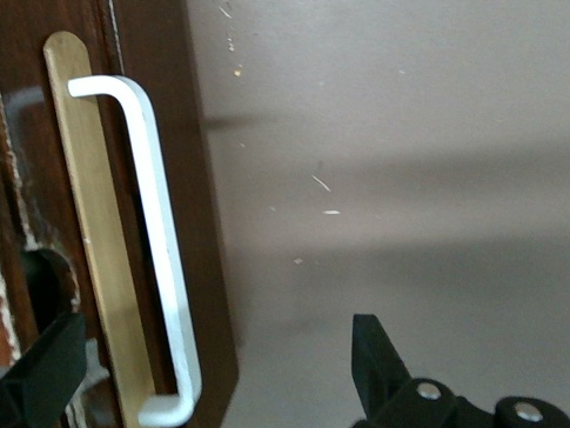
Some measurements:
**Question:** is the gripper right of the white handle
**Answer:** Yes

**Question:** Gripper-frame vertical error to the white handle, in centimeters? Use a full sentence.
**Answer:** To bring the jaws onto the white handle vertically in the wrist view, the gripper should travel 5.7cm down.

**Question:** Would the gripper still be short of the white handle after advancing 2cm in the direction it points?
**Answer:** Yes

